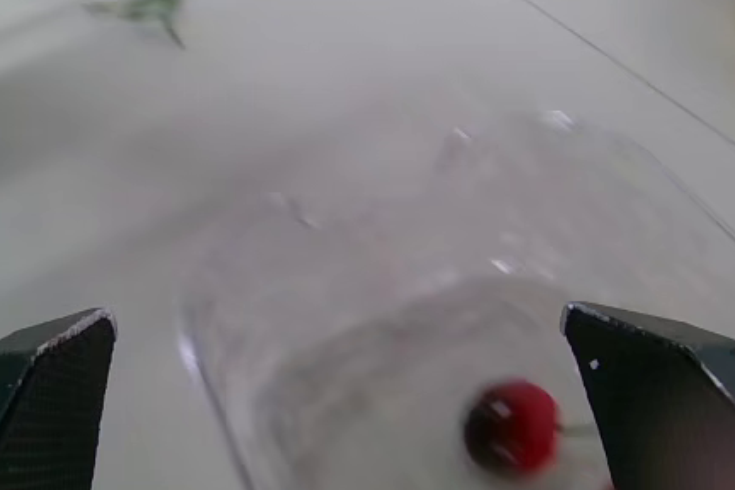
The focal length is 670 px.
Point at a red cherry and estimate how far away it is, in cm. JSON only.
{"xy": [509, 427], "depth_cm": 21.6}
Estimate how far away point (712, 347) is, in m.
0.074
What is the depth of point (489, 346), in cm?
24.9
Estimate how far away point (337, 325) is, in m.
0.260
